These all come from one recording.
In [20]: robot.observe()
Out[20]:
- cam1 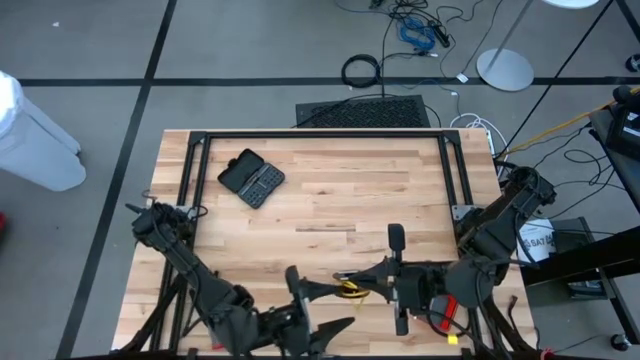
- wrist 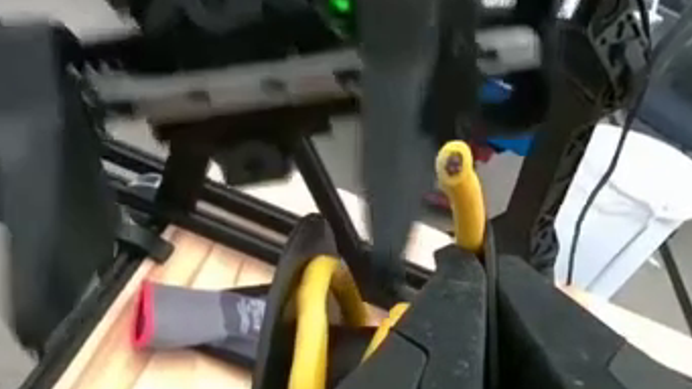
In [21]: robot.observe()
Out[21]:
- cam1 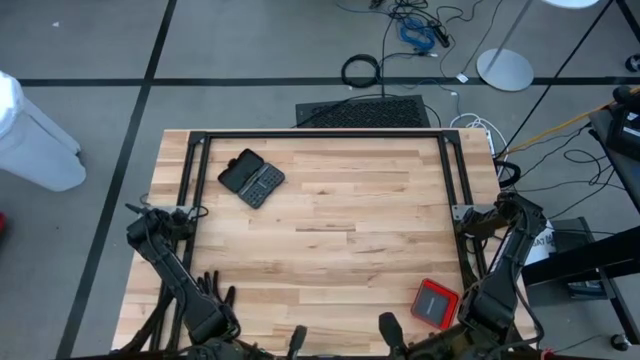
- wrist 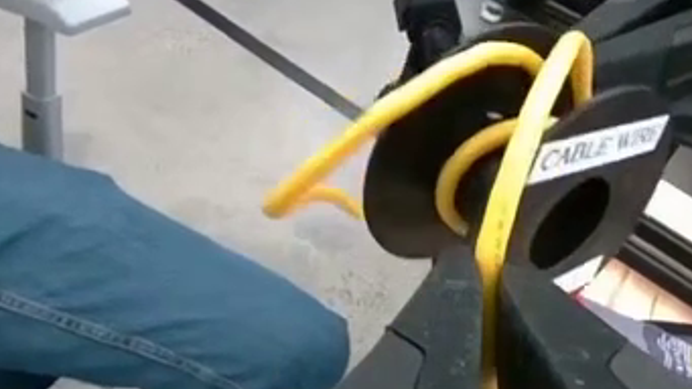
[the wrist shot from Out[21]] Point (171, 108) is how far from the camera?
around 1833 millimeters
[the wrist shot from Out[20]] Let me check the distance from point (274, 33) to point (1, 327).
around 1451 millimeters
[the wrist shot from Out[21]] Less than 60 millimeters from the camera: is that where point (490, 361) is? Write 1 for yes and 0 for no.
0
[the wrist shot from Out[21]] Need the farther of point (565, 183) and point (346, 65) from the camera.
point (346, 65)
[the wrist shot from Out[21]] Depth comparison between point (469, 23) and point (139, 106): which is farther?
point (469, 23)
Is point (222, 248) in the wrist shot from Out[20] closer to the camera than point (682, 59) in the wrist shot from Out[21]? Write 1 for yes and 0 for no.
0
